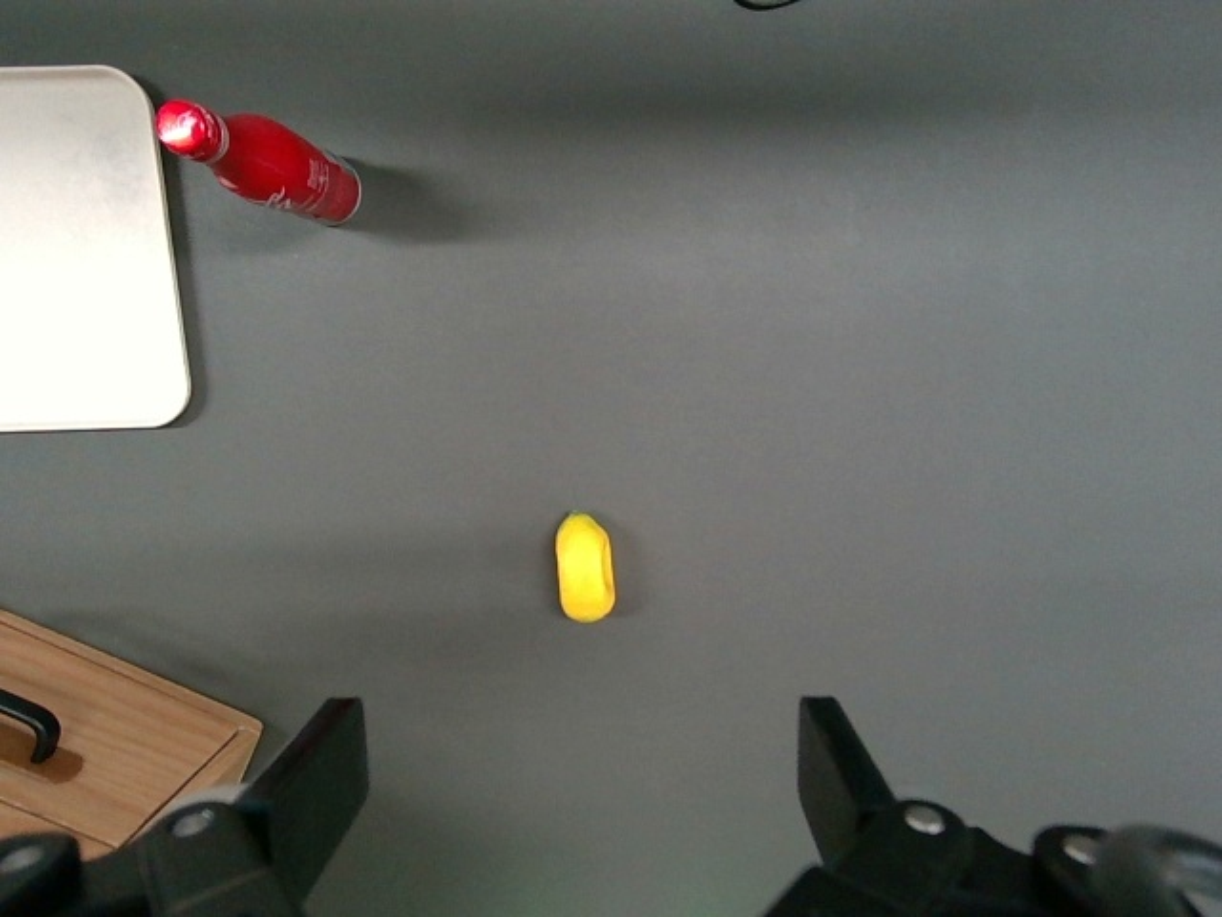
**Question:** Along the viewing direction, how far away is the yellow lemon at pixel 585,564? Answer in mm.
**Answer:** 559 mm

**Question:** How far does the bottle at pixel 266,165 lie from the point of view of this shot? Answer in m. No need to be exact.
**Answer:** 0.42 m

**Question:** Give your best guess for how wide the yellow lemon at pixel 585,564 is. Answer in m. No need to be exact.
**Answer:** 0.04 m

